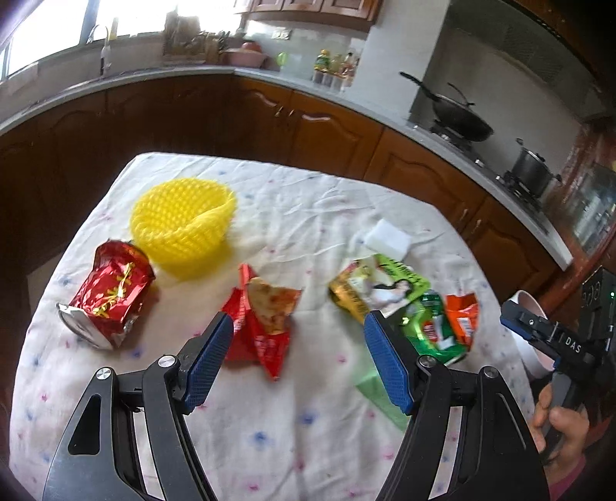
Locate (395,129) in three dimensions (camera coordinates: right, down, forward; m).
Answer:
(0.362, -0.452, 0.731)

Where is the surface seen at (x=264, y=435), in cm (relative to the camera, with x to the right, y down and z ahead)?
(-2.4, 13.5, 13.8)

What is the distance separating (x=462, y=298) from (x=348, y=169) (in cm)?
82.3

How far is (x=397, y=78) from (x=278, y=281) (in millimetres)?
1162

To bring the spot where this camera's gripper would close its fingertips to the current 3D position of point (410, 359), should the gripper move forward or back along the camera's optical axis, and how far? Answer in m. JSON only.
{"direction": "back", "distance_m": 0.056}

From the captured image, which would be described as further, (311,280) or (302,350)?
(311,280)

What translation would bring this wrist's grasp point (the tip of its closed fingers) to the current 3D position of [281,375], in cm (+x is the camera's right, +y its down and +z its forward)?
(-1.2, 6.5, 4.5)

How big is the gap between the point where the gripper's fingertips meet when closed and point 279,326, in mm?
37

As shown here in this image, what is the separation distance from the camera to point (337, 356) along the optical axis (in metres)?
0.200

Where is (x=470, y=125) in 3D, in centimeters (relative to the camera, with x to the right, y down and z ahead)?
(73.3, -54.2, 69.2)

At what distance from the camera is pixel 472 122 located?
2.213ft

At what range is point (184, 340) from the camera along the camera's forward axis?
6.84 inches

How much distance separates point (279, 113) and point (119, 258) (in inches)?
42.04

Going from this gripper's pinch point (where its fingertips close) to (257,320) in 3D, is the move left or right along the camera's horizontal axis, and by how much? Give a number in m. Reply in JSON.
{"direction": "left", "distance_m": 0.026}

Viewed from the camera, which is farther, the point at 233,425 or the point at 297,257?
the point at 297,257

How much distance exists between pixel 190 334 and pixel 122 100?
1.124m

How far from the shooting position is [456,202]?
71.4 cm

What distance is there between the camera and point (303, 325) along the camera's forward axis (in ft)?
0.704

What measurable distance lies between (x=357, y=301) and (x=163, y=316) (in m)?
0.175

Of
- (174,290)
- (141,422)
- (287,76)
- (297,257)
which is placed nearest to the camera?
(141,422)

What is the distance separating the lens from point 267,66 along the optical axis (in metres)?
1.386

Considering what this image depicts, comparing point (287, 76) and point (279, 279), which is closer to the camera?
point (279, 279)

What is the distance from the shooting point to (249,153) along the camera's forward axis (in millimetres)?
1218

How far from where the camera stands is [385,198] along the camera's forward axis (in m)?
0.438

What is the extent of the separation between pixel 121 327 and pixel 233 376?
0.096 metres

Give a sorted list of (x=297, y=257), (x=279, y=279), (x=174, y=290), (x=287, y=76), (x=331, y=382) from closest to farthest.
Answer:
(x=331, y=382) < (x=174, y=290) < (x=279, y=279) < (x=297, y=257) < (x=287, y=76)

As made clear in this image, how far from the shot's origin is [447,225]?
0.448 meters
